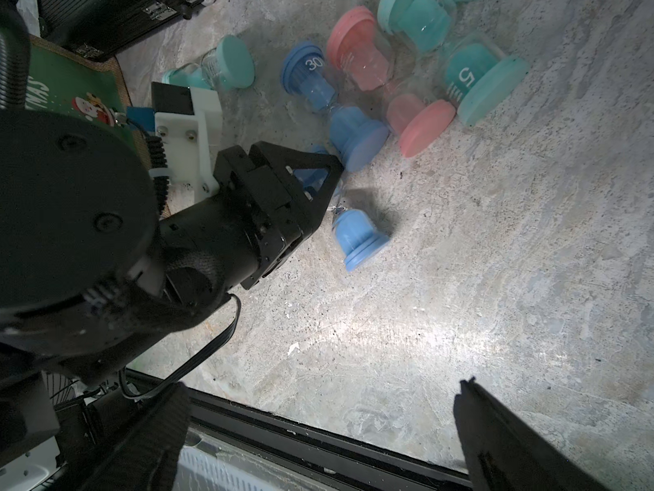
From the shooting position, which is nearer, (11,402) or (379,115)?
(11,402)

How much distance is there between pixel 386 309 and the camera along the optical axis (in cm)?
26.0

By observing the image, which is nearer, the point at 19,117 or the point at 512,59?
the point at 19,117

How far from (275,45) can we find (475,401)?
0.32 m

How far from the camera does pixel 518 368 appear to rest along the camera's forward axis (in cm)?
21.8

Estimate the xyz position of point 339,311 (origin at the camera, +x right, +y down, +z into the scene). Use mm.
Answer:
(13, 63, 283)

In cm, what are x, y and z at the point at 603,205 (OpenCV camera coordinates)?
(17.9, -2.4, 18.5)

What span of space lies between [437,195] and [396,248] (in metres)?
0.05

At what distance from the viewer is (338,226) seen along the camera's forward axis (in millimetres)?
241

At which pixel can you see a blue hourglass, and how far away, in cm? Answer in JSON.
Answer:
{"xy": [361, 242], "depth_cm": 22.8}

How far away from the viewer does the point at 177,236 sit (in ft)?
0.48

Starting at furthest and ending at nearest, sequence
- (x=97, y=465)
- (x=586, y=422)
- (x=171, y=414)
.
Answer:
(x=586, y=422), (x=171, y=414), (x=97, y=465)

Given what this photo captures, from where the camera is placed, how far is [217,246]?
0.516 feet

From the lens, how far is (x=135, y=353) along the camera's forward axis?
13.4 centimetres

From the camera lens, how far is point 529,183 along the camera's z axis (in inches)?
7.92

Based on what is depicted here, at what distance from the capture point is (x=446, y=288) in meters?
0.23

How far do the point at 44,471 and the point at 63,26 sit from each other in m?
0.54

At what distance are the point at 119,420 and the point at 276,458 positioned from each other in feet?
0.97
